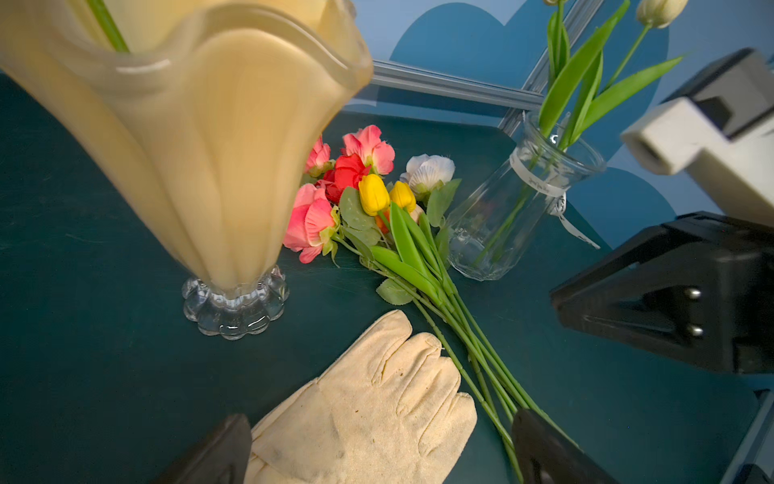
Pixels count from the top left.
The displacement from the fingertips to the cloth glove in the end-effector frame is 0.2 cm left, 13.8 cm down and 8.8 cm forward.
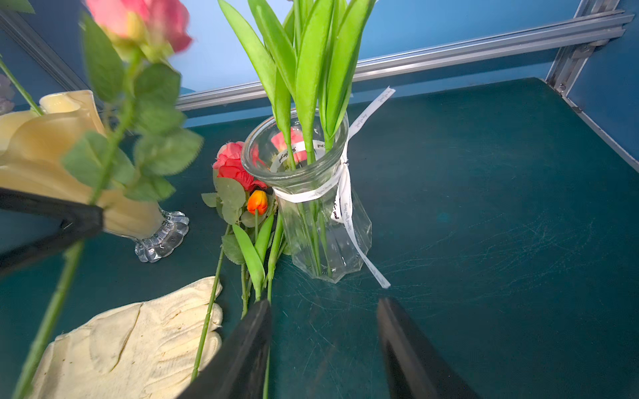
The displacement from the fingertips to the white ribbon in the end-effector frame is 1.8 cm right, 0.2 cm up and 12.8 cm forward.
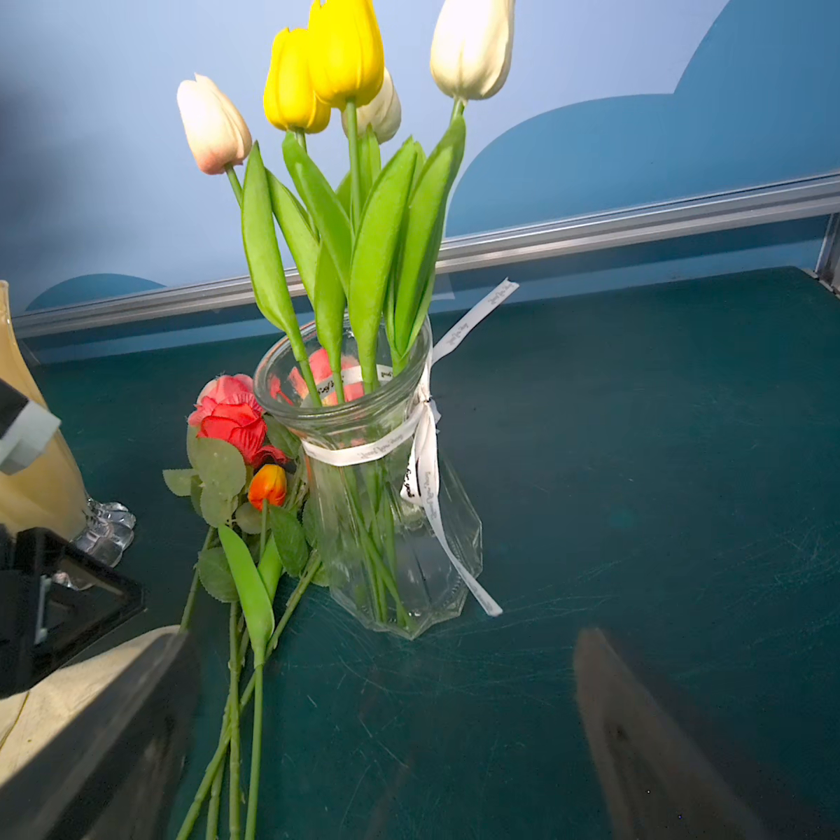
The displacement from the fingertips to the short yellow tulip at pixel (345, 47) in the end-effector frame is 1.6 cm left, 12.4 cm up and 18.7 cm forward.
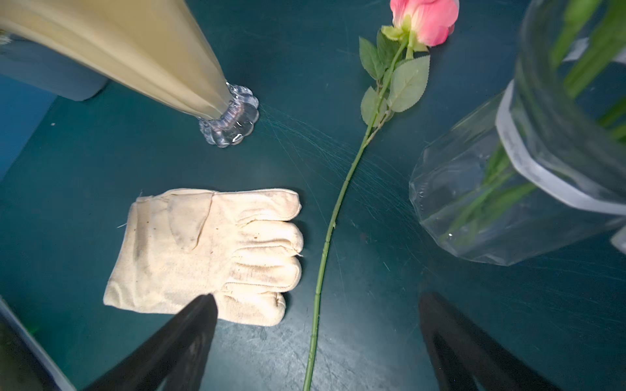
The displacement from the fingertips to the tulip stem at pixel (405, 41) in the end-effector frame is 10.9 cm right, 11.4 cm up and 24.8 cm forward.
